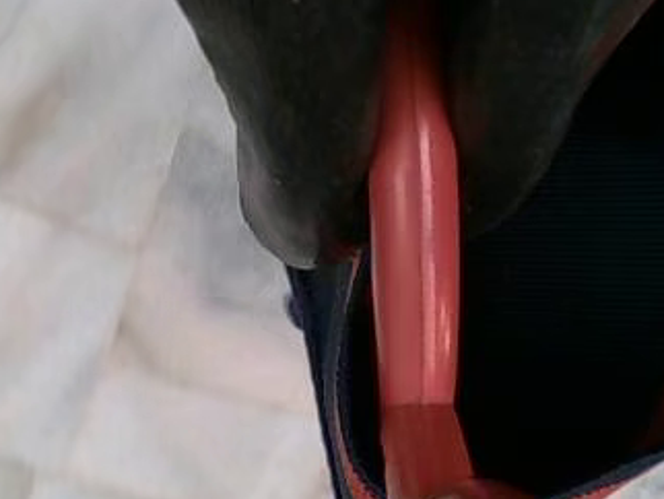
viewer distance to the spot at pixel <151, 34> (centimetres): 77.0
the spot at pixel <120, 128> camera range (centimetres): 78.9
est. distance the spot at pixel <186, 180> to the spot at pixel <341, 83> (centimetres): 75.0
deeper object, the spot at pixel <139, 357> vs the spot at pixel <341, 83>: spot at pixel <139, 357>
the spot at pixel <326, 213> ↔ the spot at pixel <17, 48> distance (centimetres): 78.7
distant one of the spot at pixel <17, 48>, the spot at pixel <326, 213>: spot at pixel <17, 48>
